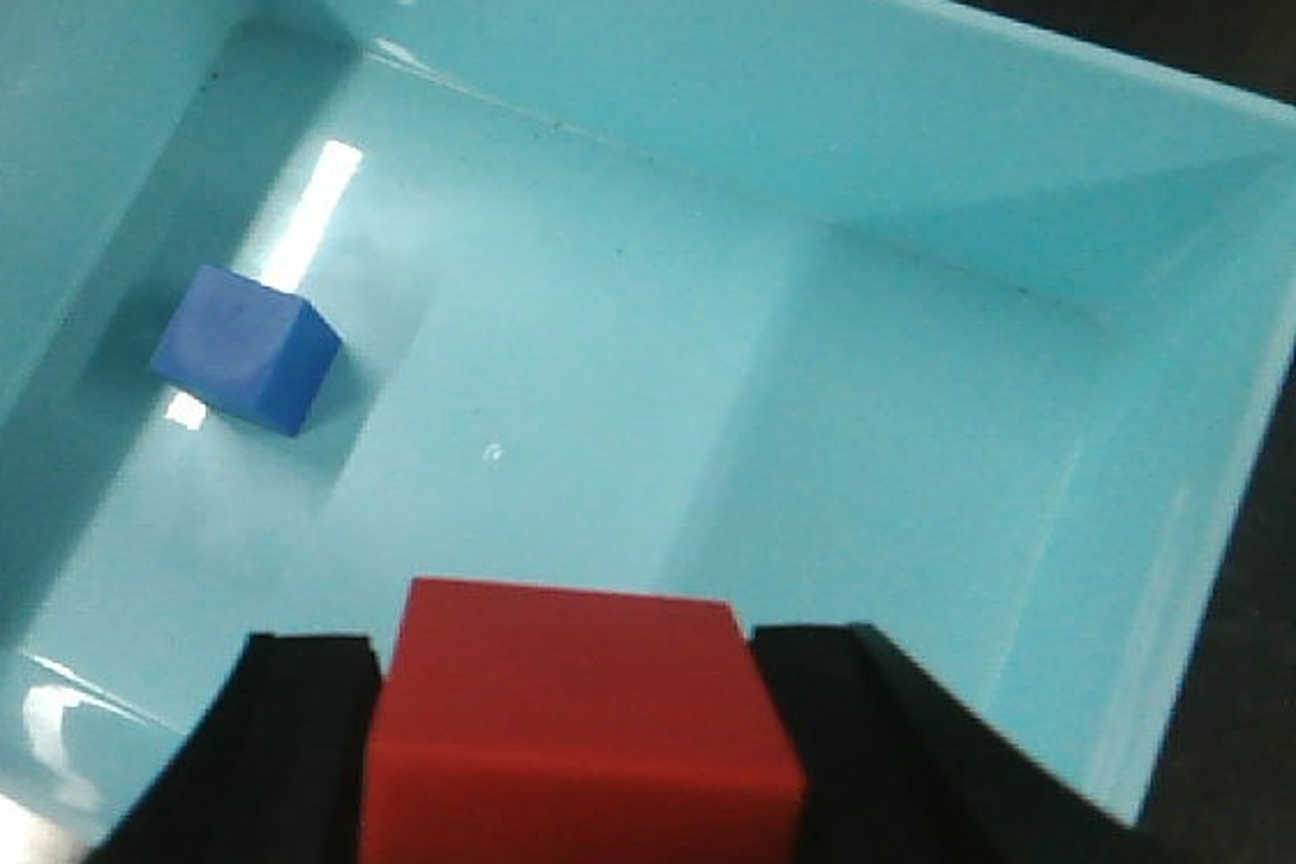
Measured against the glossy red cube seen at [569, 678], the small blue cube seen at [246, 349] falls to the left in the image.
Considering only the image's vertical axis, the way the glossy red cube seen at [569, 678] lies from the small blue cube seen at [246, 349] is down.
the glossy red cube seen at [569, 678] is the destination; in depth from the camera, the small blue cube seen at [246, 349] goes closer
